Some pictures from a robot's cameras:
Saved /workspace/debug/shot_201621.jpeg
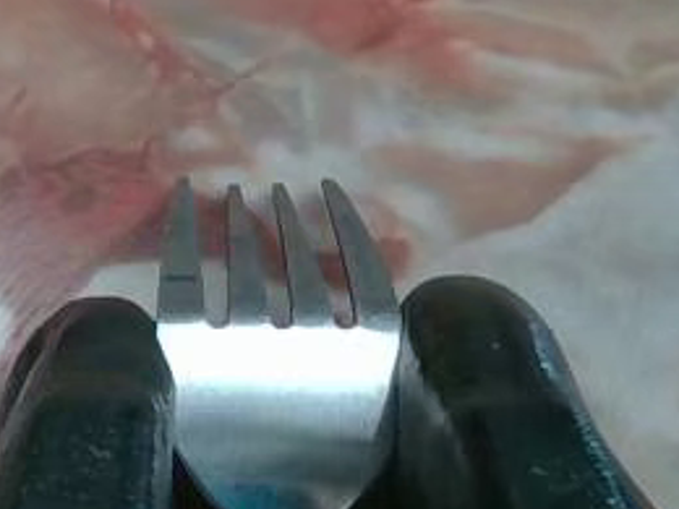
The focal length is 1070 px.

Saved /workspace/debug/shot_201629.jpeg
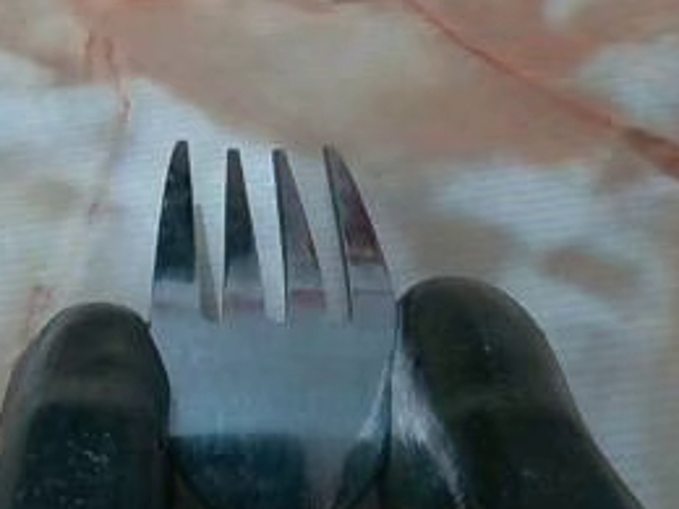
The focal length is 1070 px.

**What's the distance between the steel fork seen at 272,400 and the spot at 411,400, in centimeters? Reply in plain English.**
About 1.4 cm, straight-line.

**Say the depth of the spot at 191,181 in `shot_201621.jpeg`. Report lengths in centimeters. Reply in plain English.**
Close to 14.0 cm.

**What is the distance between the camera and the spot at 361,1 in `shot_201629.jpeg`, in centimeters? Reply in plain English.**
15.6 cm, roughly.

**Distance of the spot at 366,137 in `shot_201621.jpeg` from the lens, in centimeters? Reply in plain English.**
It's about 15.0 cm away.

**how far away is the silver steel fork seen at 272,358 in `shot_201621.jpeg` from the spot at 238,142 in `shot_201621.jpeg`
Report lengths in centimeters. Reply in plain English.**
It comes to 4.8 cm.

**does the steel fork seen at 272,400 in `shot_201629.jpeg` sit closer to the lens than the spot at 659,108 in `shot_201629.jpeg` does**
Yes.

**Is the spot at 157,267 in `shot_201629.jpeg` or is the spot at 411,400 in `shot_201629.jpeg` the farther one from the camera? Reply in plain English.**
the spot at 157,267 in `shot_201629.jpeg`

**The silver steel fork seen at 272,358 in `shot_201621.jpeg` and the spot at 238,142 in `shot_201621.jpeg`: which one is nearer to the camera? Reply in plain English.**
the silver steel fork seen at 272,358 in `shot_201621.jpeg`

